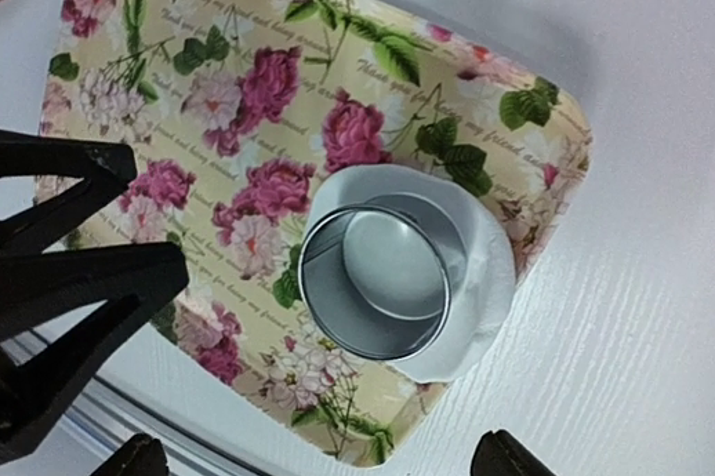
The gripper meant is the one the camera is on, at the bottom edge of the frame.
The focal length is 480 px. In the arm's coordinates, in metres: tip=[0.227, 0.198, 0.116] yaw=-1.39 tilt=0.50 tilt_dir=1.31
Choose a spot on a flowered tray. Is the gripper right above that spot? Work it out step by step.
Flowered tray: at (253, 79)
Going straight down, the gripper lands at: (446, 283)
Offset right in the image ≈ -0.099 m
Offset up in the image ≈ 0.083 m
Image right, in the arm's axes = (cos(yaw), sin(yaw)) = (cos(-1.39), sin(-1.39)) = (0.180, -0.984)
Image up, in the arm's axes = (-sin(yaw), cos(yaw)) = (0.984, 0.180)
Move = offset right × image right + offset up × image up = -0.099 × (0.180, -0.984) + 0.083 × (0.984, 0.180) = (0.064, 0.112) m
Target = tip + move = (0.227, 0.198) + (0.064, 0.112) = (0.291, 0.310) m
Length of the move = √(0.064² + 0.112²) = 0.129 m
Lined up (within 0.02 m)? 0.129 ≥ 0.02, so no
